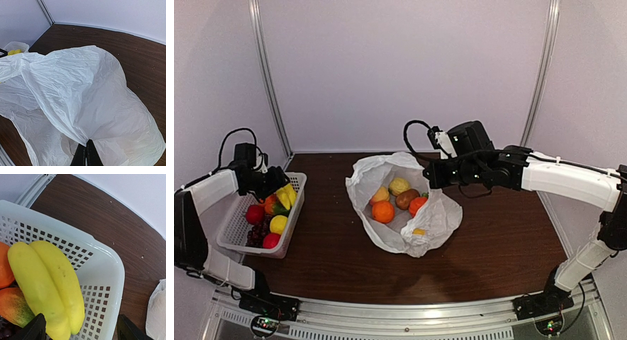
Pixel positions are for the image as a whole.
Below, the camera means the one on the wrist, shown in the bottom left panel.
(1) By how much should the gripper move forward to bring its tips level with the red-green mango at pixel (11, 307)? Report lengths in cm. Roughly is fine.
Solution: Roughly 3 cm.
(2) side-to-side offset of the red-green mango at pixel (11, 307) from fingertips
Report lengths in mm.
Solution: Left 97 mm.
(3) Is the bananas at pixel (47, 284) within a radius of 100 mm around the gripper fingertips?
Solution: Yes.
